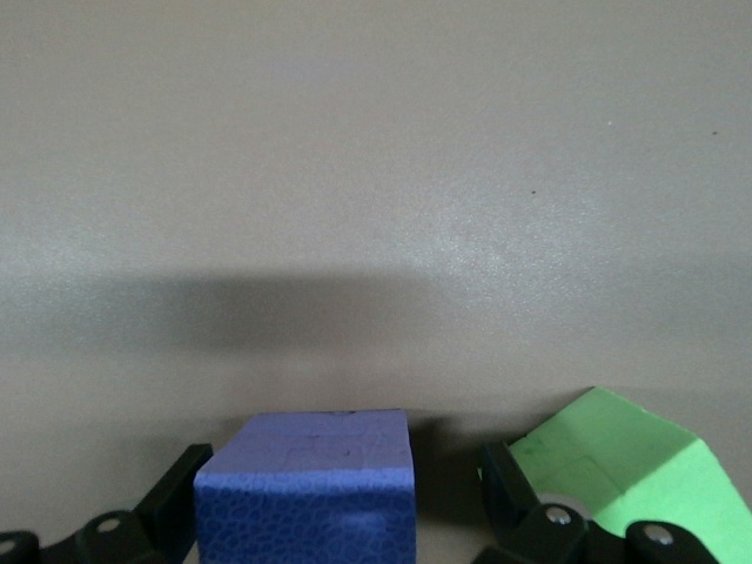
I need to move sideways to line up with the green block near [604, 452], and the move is 8 centimetres right.
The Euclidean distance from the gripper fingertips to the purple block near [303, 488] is 5 centimetres.
